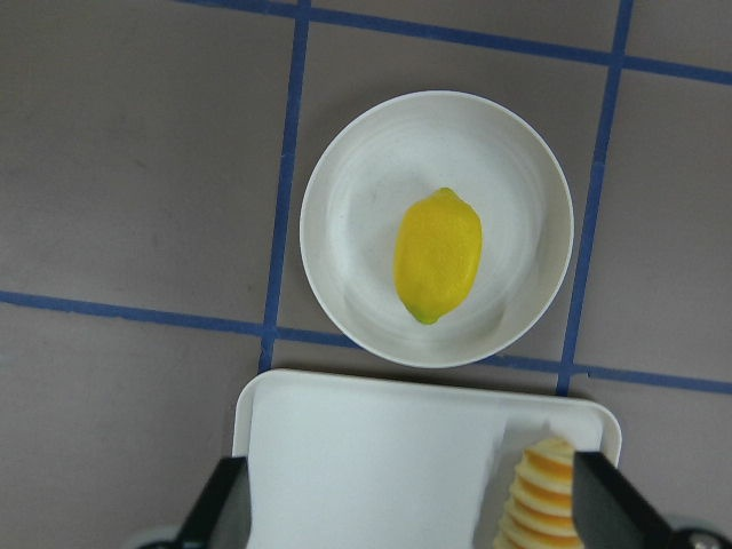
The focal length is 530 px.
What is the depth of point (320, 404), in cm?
42.1
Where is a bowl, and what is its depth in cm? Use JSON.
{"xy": [423, 142], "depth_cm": 39.5}
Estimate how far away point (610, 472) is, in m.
0.13
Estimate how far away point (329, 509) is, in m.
0.43
